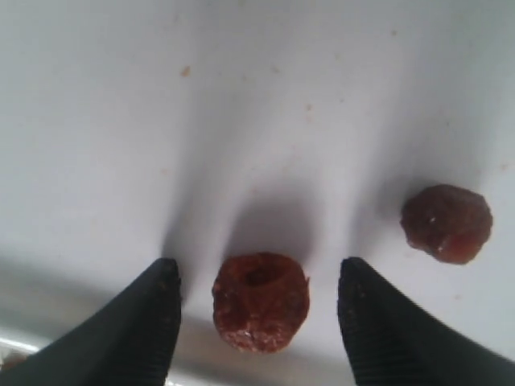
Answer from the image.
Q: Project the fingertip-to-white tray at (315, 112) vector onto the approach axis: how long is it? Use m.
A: 0.018
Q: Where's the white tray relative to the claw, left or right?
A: right
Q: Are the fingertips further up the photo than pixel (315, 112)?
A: no
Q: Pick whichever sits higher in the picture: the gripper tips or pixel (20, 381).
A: the gripper tips
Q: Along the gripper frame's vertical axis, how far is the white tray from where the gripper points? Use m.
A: up 0.050
